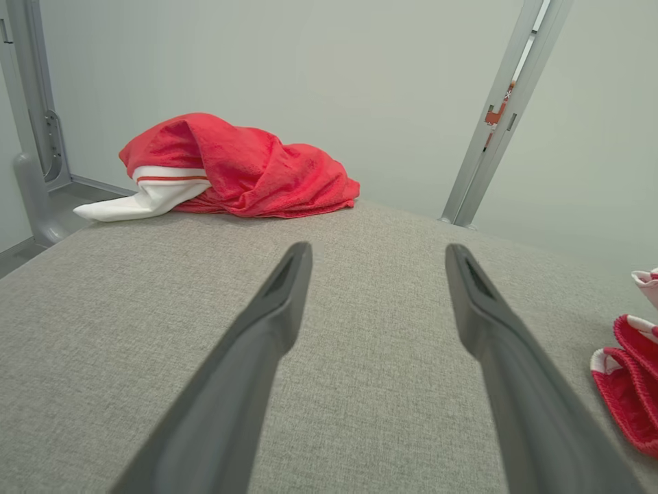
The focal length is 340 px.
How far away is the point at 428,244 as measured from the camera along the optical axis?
38.2cm

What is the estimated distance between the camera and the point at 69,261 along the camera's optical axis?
0.960 ft

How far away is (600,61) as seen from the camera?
54.1 centimetres

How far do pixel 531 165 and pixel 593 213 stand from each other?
18.8 centimetres

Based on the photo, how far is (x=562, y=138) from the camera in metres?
0.621

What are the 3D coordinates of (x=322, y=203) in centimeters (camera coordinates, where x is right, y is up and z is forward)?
(-0.7, 5.2, 39.8)

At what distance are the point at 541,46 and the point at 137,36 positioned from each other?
81.1 cm

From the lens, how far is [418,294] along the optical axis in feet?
0.984

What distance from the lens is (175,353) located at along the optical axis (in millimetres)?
226

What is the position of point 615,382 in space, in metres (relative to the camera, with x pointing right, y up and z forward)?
(0.214, -0.103, 0.228)

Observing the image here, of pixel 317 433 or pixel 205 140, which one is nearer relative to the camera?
pixel 317 433

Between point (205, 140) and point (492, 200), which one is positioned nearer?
point (205, 140)

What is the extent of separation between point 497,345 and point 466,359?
0.202 m

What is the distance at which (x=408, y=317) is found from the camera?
0.901 ft

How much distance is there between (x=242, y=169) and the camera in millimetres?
333

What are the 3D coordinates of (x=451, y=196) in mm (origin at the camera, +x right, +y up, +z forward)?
(279, 116, 738)

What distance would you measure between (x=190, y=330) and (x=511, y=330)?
22.1 cm

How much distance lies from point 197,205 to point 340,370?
234mm

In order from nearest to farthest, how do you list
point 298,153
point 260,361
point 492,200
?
point 260,361 → point 298,153 → point 492,200

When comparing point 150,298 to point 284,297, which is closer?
point 284,297

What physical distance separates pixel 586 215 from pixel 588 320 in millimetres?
510

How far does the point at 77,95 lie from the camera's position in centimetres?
82.4

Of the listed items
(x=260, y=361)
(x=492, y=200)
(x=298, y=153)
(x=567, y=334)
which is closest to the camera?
(x=260, y=361)
